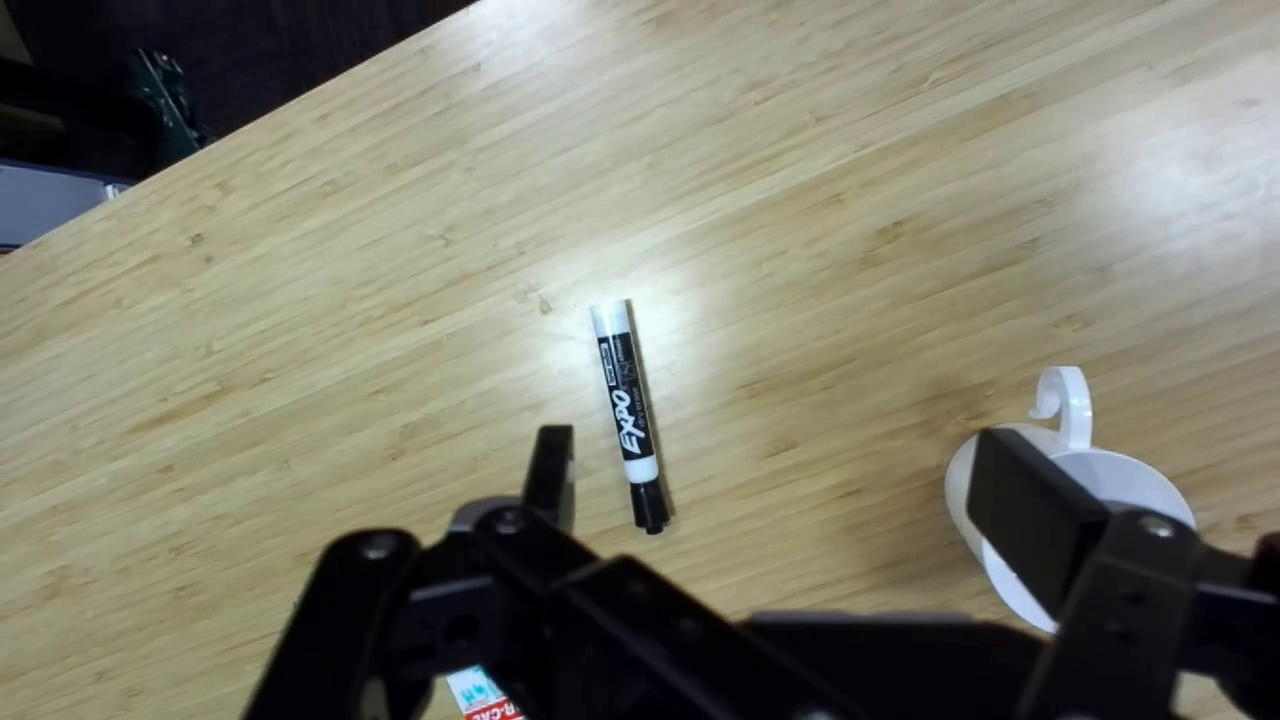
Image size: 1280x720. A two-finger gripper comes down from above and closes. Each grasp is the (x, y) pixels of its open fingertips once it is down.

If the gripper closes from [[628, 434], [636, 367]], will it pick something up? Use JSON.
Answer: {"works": false, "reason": "too_narrow"}

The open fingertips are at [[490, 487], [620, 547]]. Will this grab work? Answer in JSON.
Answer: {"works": false, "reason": "misses"}

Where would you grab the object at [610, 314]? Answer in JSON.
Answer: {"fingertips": [[601, 423], [670, 410]]}

